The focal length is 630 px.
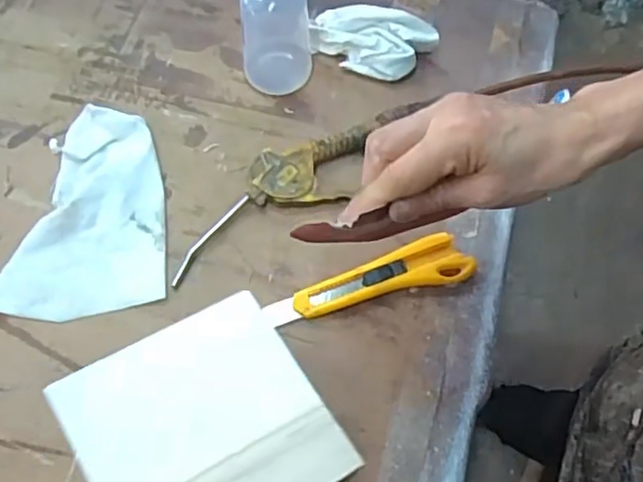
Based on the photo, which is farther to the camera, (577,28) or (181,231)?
(577,28)

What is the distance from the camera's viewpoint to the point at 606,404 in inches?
20.31

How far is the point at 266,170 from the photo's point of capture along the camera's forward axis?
533mm

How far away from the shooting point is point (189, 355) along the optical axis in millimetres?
333

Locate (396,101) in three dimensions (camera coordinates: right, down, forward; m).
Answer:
(0.067, -0.126, 0.582)

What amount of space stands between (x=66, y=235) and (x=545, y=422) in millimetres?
773

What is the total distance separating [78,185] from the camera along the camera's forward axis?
52.6 centimetres

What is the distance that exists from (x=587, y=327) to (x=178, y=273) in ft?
3.165

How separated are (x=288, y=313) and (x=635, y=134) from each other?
274 mm

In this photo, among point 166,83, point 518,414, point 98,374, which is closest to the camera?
point 98,374

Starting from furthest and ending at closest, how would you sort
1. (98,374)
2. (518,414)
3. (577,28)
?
(577,28), (518,414), (98,374)

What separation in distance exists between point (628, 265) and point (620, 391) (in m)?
0.804

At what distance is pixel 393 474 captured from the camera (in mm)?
445

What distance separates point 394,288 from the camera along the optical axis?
0.498 meters

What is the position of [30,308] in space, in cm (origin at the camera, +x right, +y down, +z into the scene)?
(-23.2, 5.4, 49.3)

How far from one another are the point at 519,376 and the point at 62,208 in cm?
95.4

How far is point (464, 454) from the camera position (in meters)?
0.451

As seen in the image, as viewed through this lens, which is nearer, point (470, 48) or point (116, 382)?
point (116, 382)

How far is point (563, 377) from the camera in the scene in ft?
3.922

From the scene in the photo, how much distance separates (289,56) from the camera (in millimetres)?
601

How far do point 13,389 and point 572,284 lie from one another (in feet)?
3.456

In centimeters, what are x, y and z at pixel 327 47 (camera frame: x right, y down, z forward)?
(0.6, -18.0, 60.0)

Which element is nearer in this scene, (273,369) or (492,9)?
(273,369)
